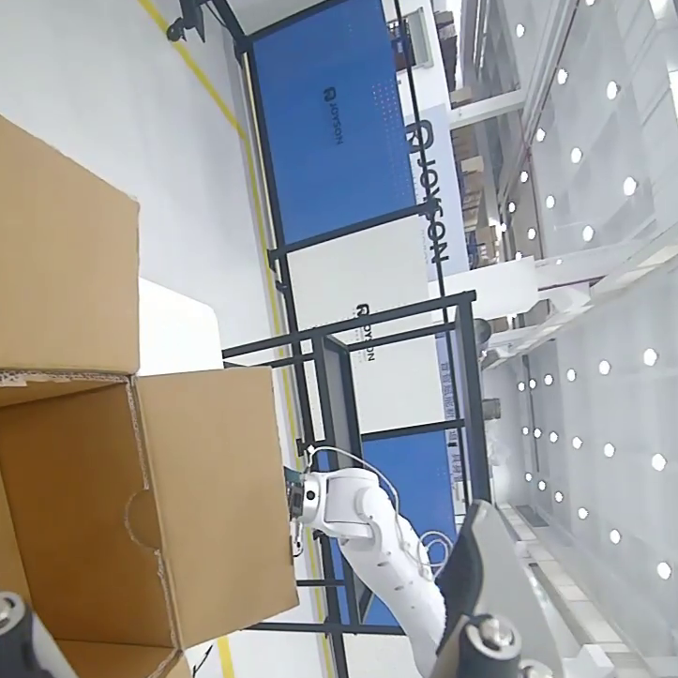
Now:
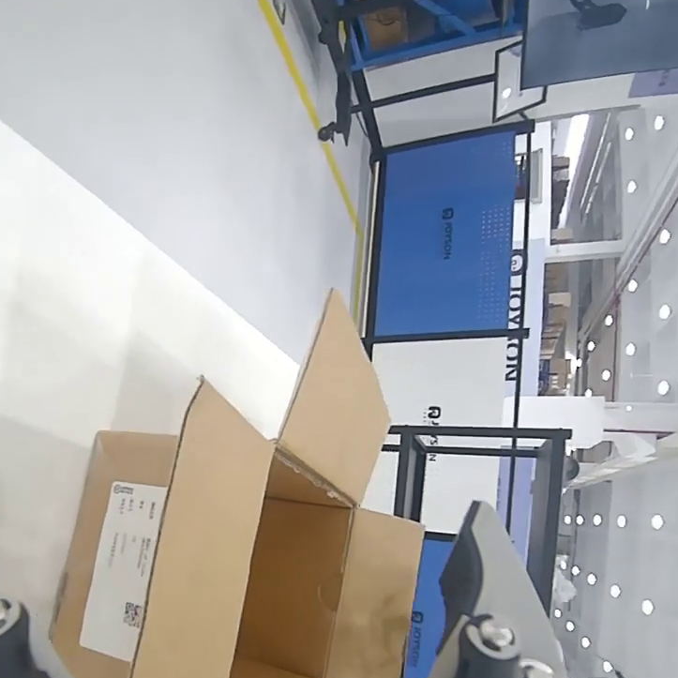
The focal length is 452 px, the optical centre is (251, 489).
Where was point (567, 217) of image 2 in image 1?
[463, 75]
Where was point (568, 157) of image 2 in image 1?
[451, 10]
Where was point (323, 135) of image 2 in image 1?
[172, 34]
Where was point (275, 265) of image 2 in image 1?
[156, 192]
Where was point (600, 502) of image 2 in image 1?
[548, 361]
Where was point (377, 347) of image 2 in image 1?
[291, 256]
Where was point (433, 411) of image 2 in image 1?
[362, 309]
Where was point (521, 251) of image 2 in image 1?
[424, 123]
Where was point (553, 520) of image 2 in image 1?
[479, 388]
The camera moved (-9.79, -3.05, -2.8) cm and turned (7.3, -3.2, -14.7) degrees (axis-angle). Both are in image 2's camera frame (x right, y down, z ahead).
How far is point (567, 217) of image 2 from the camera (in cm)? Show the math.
Match in image 1: (463, 75)
Lens distortion: too large to triangulate
Depth ~ 432.2 cm
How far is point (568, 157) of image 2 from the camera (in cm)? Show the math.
Match in image 1: (451, 10)
Lens distortion: too large to triangulate
Depth ~ 374.3 cm
